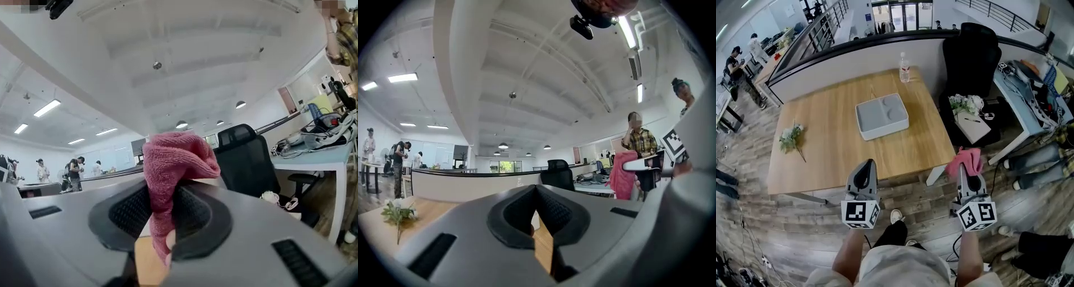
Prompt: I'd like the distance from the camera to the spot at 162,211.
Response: 9.6 centimeters

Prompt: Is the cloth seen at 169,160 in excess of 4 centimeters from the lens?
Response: Yes

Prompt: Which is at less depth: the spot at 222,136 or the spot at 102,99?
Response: The spot at 222,136

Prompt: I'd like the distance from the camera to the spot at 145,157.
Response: 8.6 centimeters

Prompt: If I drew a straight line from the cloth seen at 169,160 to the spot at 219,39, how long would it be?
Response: 357.5 centimeters

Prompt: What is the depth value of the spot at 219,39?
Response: 207.8 centimeters

